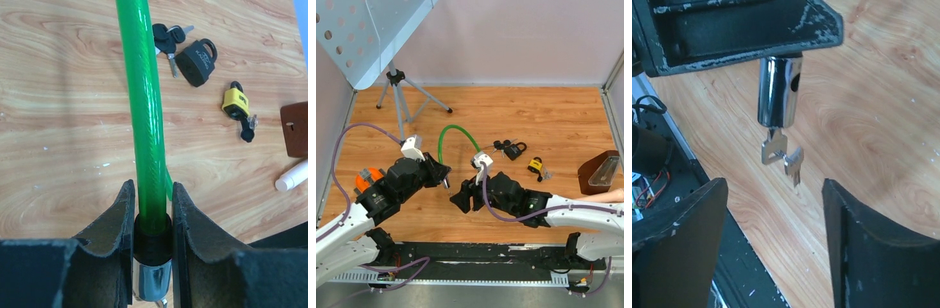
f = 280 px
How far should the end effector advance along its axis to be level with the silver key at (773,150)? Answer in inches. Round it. 1
